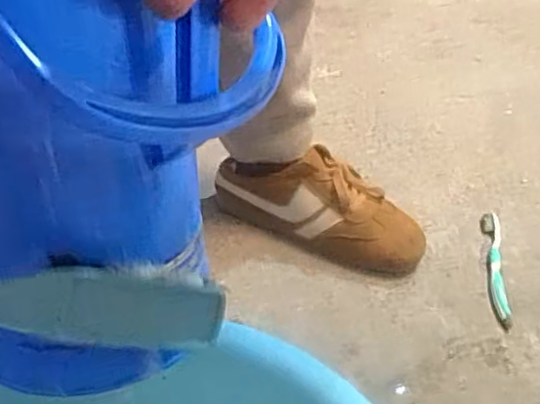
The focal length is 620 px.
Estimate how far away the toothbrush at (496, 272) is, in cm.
68.8
